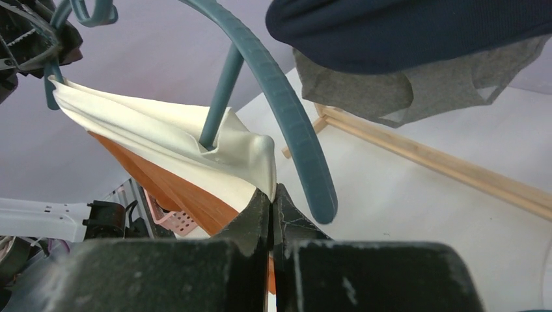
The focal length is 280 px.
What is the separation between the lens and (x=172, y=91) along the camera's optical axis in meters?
0.841

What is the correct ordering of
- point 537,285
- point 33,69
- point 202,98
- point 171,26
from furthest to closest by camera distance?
1. point 202,98
2. point 171,26
3. point 537,285
4. point 33,69

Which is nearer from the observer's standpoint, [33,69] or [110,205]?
[33,69]

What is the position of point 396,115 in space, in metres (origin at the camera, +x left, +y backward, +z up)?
(-0.166, -0.381, 0.057)

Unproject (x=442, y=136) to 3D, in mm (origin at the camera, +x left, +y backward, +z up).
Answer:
(-317, -529, 40)

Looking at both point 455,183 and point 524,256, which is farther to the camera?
point 455,183

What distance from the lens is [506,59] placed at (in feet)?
1.246

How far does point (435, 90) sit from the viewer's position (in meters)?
0.357

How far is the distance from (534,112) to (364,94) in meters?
0.354

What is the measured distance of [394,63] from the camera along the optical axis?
301 millimetres

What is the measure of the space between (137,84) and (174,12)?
22.1 cm

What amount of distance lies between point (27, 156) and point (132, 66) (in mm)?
352

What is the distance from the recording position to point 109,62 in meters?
0.724

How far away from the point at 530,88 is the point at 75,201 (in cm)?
114.0

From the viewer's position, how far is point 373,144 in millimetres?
581

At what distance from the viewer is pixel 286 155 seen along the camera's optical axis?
65.6cm

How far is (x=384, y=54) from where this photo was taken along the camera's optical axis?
0.291 meters

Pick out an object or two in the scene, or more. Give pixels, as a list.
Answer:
- cream cloth (168, 129)
